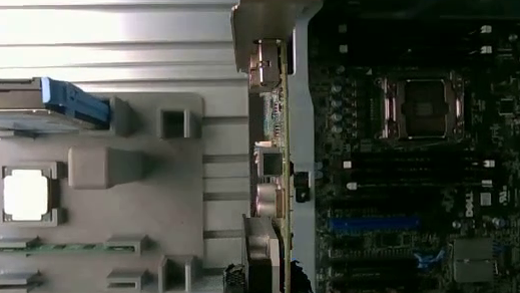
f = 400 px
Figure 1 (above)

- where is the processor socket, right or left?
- Right
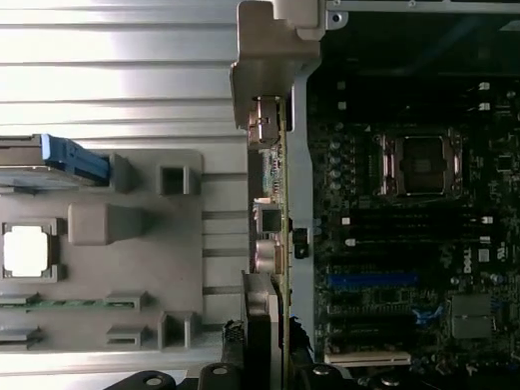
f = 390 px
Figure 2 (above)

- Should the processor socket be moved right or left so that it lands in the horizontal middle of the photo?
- Left
